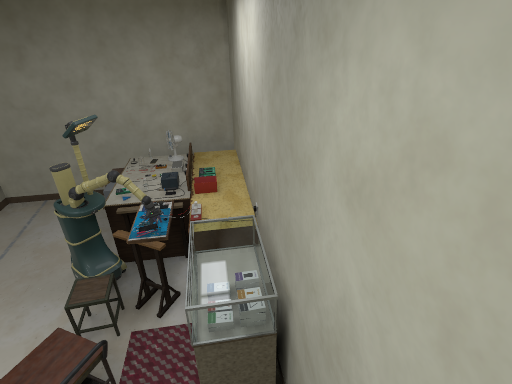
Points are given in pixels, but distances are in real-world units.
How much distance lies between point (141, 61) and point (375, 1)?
13.110 feet

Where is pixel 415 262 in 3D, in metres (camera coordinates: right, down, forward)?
(0.286, 0.126, 0.539)

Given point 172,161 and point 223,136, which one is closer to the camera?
point 172,161

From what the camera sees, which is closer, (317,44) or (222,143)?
(317,44)

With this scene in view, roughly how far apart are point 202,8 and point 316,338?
13.031 feet

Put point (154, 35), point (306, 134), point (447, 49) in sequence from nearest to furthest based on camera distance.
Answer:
point (447, 49) → point (306, 134) → point (154, 35)

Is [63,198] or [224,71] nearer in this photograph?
[63,198]

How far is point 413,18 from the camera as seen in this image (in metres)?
0.49

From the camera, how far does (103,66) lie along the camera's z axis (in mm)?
3891

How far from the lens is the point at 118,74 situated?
155.93 inches

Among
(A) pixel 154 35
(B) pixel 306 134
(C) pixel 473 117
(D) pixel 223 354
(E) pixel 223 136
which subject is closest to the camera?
(C) pixel 473 117

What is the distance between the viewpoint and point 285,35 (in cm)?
124.2

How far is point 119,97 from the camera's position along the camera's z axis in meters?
4.09

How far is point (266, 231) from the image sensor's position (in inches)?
87.34

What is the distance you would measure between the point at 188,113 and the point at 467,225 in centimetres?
427.7

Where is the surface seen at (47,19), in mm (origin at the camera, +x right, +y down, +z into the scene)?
(-2478, -2050, 3576)

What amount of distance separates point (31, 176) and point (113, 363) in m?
3.41

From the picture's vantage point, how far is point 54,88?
391.8 centimetres

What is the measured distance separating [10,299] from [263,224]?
2.56 metres

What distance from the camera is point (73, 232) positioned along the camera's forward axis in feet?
8.64

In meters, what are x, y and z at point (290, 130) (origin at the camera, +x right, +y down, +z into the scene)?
(0.149, -0.265, 1.299)

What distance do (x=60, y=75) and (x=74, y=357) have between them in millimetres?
3504

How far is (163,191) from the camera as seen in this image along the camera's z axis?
319.9 centimetres
